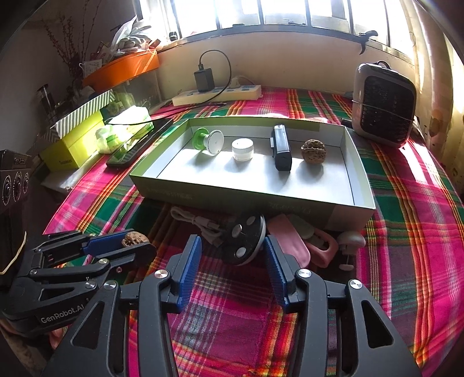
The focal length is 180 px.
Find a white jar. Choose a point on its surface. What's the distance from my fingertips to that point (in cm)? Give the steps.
Where the fingertips would meet: pixel (231, 243), depth ≈ 12.9 cm
White jar: pixel (242, 148), depth ≈ 20.4 cm
Forward = object depth - fingertip depth = 20.4 - 12.9 = 7.5 cm
Right of the fingertips ≈ 1.3 cm
Down from the fingertips ≈ -9.0 cm
Distance = sqrt(forward^2 + right^2 + down^2) = sqrt(7.5^2 + 1.3^2 + (-9.0)^2) = 11.8 cm
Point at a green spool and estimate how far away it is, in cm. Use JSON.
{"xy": [207, 141], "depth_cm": 21.5}
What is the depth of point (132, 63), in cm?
34.5
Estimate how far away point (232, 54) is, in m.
0.423
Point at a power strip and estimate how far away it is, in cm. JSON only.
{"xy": [236, 94], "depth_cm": 39.5}
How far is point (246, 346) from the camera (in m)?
0.086
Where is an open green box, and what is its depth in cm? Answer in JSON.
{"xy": [246, 200], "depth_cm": 14.0}
